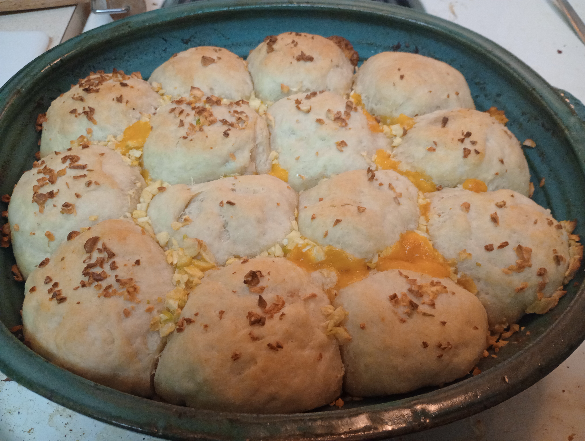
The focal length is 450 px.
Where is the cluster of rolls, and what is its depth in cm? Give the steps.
Position in the image: (278, 229)
Opposite edges: (11, 233), (573, 225)
Size in pixels = sqrt((573 - 11)^2 + (233 - 225)^2) = 562 px
Physical size: about 29.5 cm
Distance from the camera = focal length * physical size / size in pixels = 450 * 29.5 / 562 = 23.6 cm
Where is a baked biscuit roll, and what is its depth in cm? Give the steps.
Position in the image: (252, 344)
Opposite edges: (158, 366), (324, 326)
Size in pixels = sqrt((324 - 158)^2 + (366 - 326)^2) = 171 px
Physical size: about 7.7 cm
Distance from the camera = focal length * physical size / size in pixels = 450 * 7.7 / 171 = 20.3 cm
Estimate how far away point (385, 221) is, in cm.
23.6
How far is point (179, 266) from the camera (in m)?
0.226
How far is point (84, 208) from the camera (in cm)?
23.7
